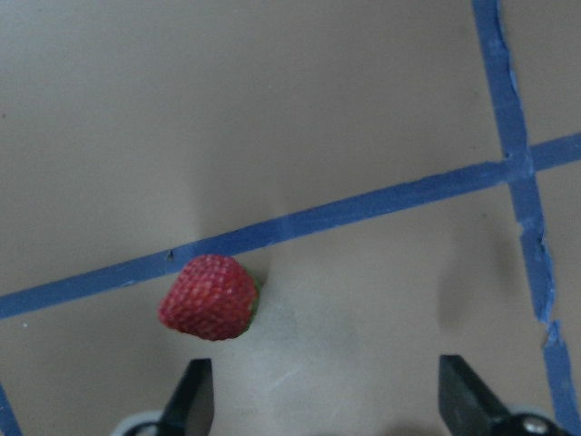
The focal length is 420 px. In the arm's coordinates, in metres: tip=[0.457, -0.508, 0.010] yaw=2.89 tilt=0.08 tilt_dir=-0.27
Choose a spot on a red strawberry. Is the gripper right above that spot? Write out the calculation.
Red strawberry: at (211, 303)
Spot straight below the gripper: (324, 356)
Offset right in the image ≈ -0.040 m
Offset up in the image ≈ 0.029 m
Image right, in the arm's axes = (cos(yaw), sin(yaw)) = (cos(2.89), sin(2.89)) = (-0.969, 0.249)
Image up, in the arm's axes = (-sin(yaw), cos(yaw)) = (-0.249, -0.969)
Move = offset right * image right + offset up * image up = -0.040 * (-0.969, 0.249) + 0.029 * (-0.249, -0.969) = (0.032, -0.038) m
Target = tip + move = (0.457, -0.508) + (0.032, -0.038) = (0.489, -0.546) m
Length of the move = sqrt(0.032^2 + (-0.038)^2) = 0.050 m
Lined up (within 0.02 m)? 0.050 >= 0.02, so no
